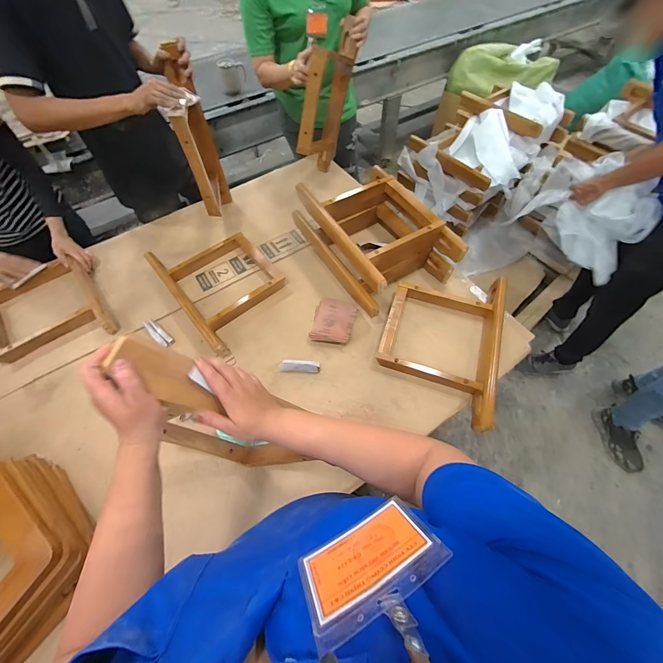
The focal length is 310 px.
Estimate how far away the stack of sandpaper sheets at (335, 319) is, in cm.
96.9
